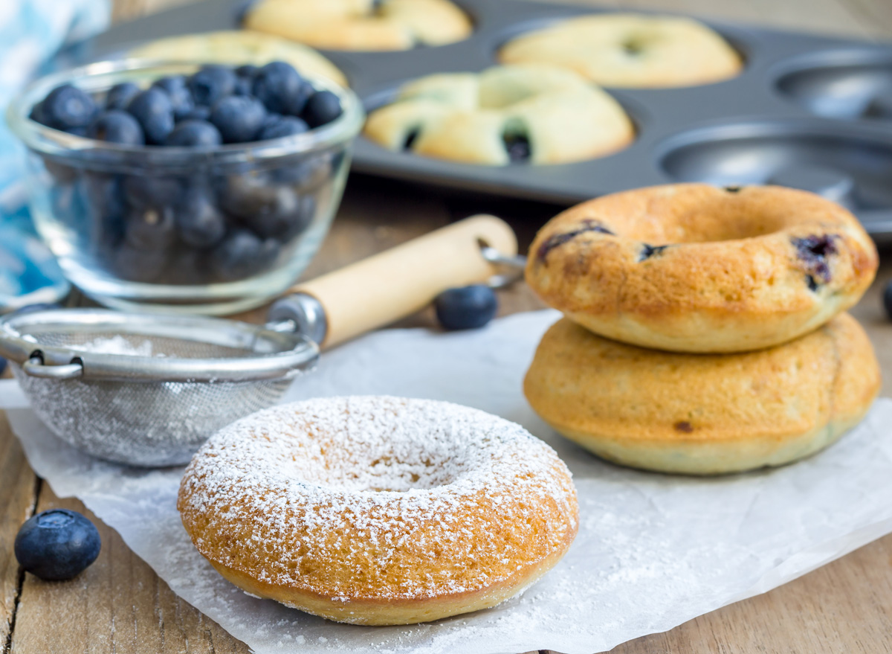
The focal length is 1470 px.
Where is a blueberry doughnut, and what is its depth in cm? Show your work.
Location: (378, 507)
Edge pixels: (178, 501), (576, 515)
Size in pixels = sqrt((576 - 178)^2 + (515 - 501)^2) = 398 px
Real size: about 8.1 cm
Depth = focal length * real size / size in pixels = 1470 * 8.1 / 398 = 29.9 cm
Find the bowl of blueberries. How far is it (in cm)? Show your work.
Location: (183, 178)
Edge pixels: (28, 181), (344, 175)
Size in pixels = sqrt((344 - 28)^2 + (181 - 175)^2) = 316 px
Real size: about 8.6 cm
Depth = focal length * real size / size in pixels = 1470 * 8.6 / 316 = 40.0 cm
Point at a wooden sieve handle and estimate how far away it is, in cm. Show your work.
Location: (406, 276)
Edge pixels: (325, 314), (512, 231)
Size in pixels = sqrt((512 - 325)^2 + (314 - 231)^2) = 205 px
Real size: about 5.8 cm
Depth = focal length * real size / size in pixels = 1470 * 5.8 / 205 = 41.6 cm
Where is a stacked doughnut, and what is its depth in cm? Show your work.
Location: (704, 326)
Edge pixels: (543, 337), (856, 324)
Size in pixels = sqrt((856 - 543)^2 + (337 - 324)^2) = 313 px
Real size: about 7.2 cm
Depth = focal length * real size / size in pixels = 1470 * 7.2 / 313 = 33.8 cm
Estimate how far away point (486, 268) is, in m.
0.44
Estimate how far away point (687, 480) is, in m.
0.35
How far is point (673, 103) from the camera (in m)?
0.53
